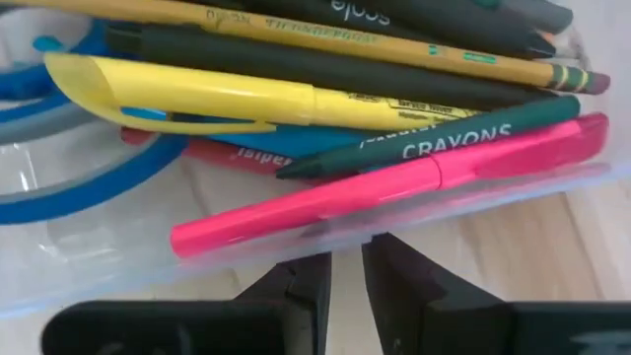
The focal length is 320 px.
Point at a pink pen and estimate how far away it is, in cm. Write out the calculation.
Location: (557, 146)
Opposite edges: (172, 243), (606, 133)
Span in pixels = √((606 − 172)² + (243 − 133)²) = 448 px
Real span ≈ 14.5 cm
Depth = focal length × real span / span in pixels = 320 × 14.5 / 448 = 10.4 cm
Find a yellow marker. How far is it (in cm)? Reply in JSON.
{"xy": [108, 84], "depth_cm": 8.1}
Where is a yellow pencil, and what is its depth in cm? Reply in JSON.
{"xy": [240, 24], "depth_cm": 9.9}
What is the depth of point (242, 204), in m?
0.120
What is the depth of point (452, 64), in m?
0.108
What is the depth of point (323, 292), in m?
0.074
